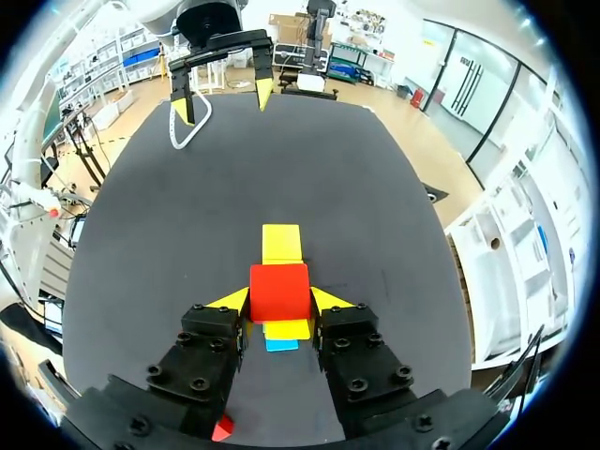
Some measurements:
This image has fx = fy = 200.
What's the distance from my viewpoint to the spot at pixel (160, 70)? ~254.9cm
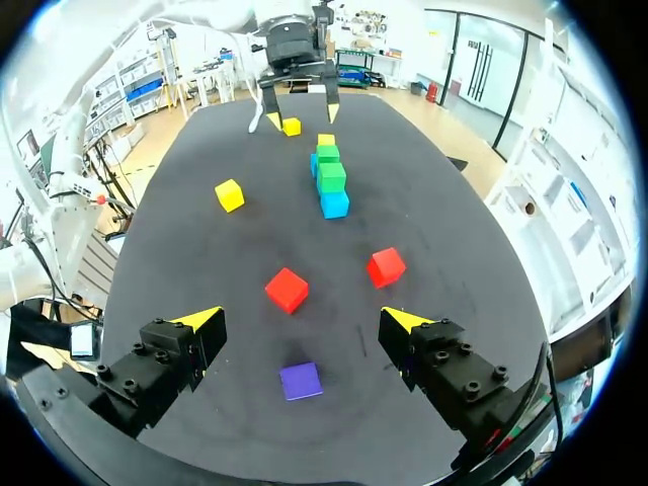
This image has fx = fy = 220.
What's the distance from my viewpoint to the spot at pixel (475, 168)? ~179.2cm
